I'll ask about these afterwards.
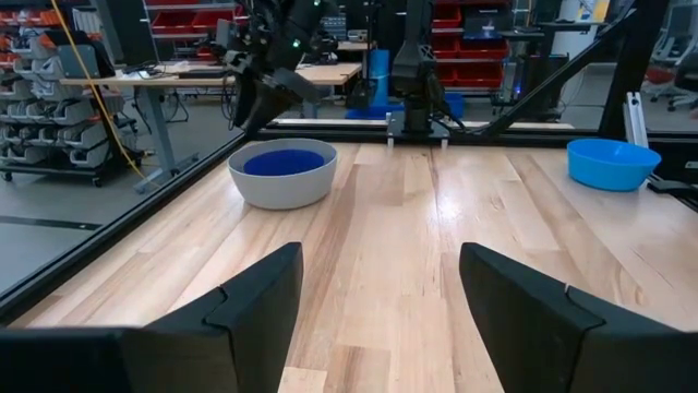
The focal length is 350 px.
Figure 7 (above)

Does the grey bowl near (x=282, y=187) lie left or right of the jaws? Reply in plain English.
The side of the gripper that the grey bowl near (x=282, y=187) is on is the left.
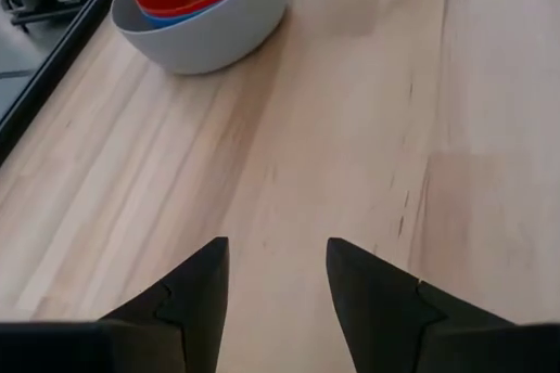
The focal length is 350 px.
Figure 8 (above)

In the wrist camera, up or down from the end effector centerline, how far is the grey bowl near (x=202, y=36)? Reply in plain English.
To bring the jaws onto the grey bowl near (x=202, y=36) vertically in the wrist view, the gripper should travel 7.8 cm up.
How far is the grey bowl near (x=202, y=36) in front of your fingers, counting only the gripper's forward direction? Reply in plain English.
Ignoring sideways offset, the grey bowl near (x=202, y=36) is ahead of the fingertips along the gripper's axis by 19.5 cm.
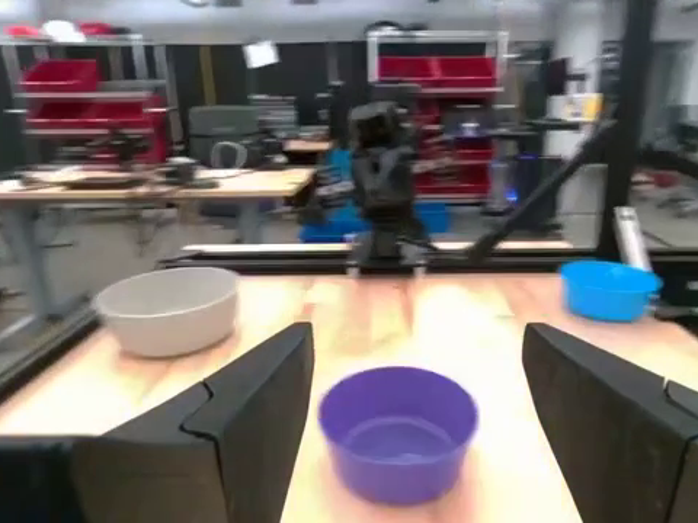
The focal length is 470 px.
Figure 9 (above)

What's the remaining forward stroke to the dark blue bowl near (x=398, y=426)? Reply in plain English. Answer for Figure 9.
The fingertips would draw even with the dark blue bowl near (x=398, y=426) after a forward move of 23.9 cm.
